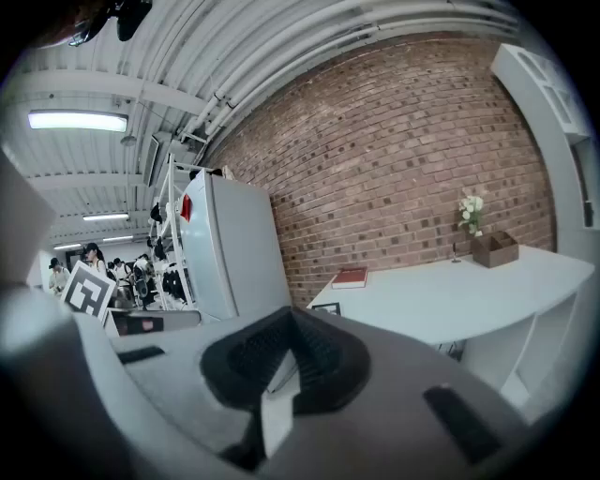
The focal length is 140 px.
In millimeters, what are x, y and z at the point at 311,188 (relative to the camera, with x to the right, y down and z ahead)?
(131, -362, 964)

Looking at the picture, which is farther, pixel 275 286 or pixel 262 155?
pixel 262 155

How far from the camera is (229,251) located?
714 millimetres

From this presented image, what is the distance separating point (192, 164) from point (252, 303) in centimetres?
217.9

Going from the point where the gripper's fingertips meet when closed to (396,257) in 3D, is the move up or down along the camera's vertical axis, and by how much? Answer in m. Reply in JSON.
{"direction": "down", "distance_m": 0.049}

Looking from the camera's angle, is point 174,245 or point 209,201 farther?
point 174,245

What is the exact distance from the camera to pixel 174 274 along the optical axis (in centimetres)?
87.2

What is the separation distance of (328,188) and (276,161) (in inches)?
21.00

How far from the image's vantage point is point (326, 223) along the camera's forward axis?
3.069 ft

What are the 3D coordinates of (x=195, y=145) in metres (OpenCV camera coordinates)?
(-1.370, -1.324, 1.534)

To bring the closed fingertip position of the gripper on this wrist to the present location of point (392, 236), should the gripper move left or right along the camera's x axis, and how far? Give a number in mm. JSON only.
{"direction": "right", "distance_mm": 583}

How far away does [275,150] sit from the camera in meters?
1.092

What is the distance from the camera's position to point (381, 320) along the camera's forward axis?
0.358 meters

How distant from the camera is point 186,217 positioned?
2.519 feet

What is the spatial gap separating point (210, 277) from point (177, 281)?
0.437 meters

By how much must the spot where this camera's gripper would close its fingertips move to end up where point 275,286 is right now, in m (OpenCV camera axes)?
(-0.119, 0.273, 0.852)

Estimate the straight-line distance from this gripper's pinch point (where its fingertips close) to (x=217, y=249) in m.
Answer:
0.660

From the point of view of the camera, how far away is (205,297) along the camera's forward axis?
77.3 centimetres

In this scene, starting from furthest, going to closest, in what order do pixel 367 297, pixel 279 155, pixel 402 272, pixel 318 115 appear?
1. pixel 279 155
2. pixel 318 115
3. pixel 402 272
4. pixel 367 297

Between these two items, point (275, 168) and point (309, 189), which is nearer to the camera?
point (309, 189)

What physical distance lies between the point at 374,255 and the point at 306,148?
886 mm

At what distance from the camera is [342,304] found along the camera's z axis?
1.712 feet

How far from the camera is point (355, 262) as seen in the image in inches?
33.70

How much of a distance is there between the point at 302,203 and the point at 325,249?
0.373 meters

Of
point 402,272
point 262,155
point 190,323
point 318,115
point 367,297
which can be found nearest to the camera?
point 190,323

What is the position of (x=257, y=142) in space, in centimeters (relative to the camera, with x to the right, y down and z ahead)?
(-34.7, -95.0, 119.0)

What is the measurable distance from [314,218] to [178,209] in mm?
1048
